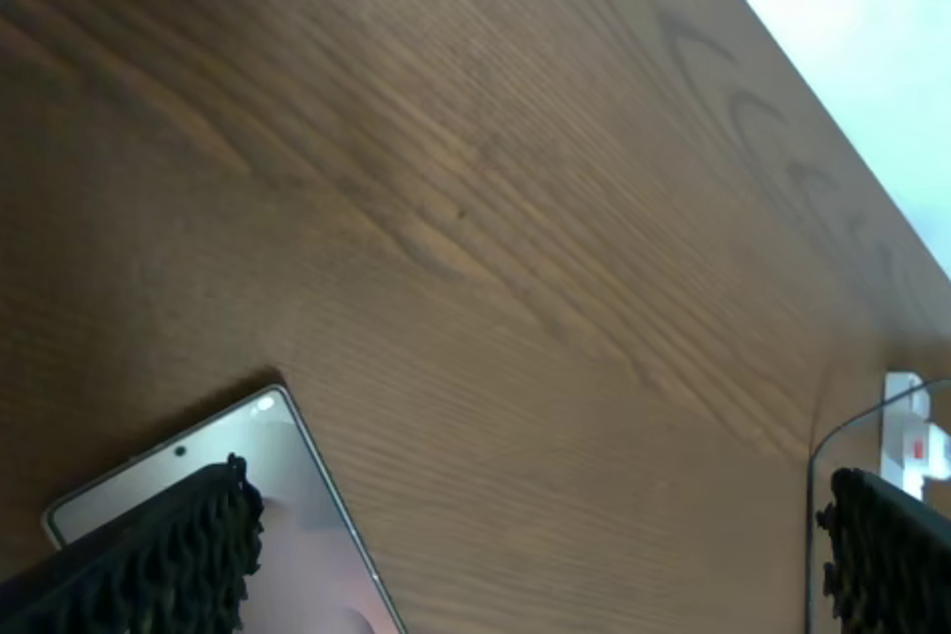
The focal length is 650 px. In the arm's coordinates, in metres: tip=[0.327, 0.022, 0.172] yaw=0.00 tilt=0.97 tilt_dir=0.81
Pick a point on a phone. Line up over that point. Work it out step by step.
Phone: at (319, 593)
Where the gripper would land: (178, 440)
Error right in the picture ≈ 0.058 m
Error up in the picture ≈ -0.060 m
Picture right, in the arm's axes = (cos(yaw), sin(yaw)) = (cos(0.00), sin(0.00)) = (1.000, 0.000)
Picture up, in the arm's axes = (-sin(yaw), cos(yaw)) = (0.000, 1.000)
Move = error right × picture right + error up × picture up = 0.058 × (1.000, 0.000) + (-0.060) × (0.000, 1.000) = (0.058, -0.060) m
Target = tip + move = (0.327, 0.022) + (0.058, -0.060) = (0.385, -0.038) m
Length of the move = √(0.058² + (-0.060)²) = 0.083 m
Lined up already (within 0.02 m)? 0.083 ≥ 0.02, so no
